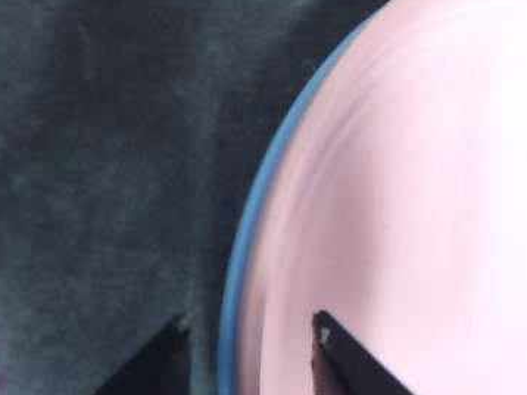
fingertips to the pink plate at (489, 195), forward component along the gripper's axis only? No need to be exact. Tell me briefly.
Around 3 inches to go.
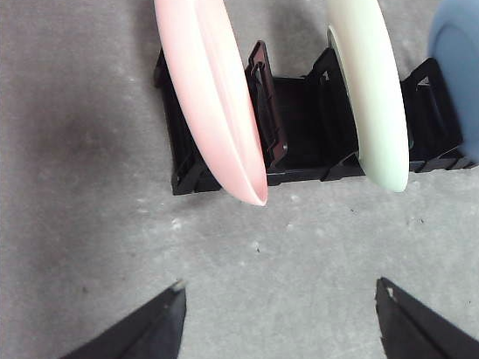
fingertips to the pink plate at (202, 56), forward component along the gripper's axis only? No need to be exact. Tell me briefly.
Around 5 inches to go.
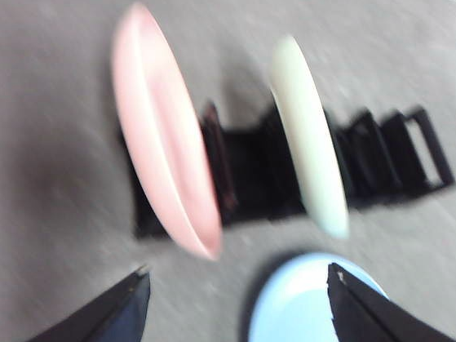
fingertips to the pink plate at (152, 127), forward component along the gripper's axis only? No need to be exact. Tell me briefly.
Around 5 inches to go.
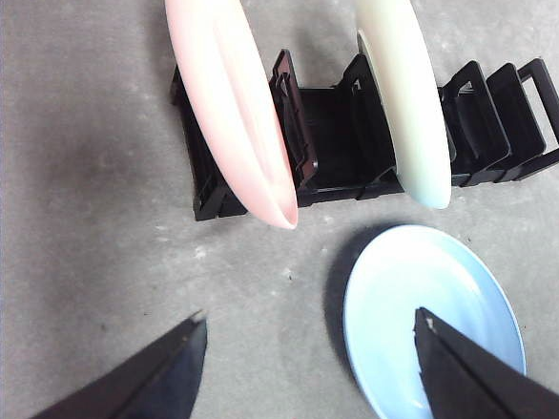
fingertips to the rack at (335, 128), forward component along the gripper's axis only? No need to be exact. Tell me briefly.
Around 13 inches to go.
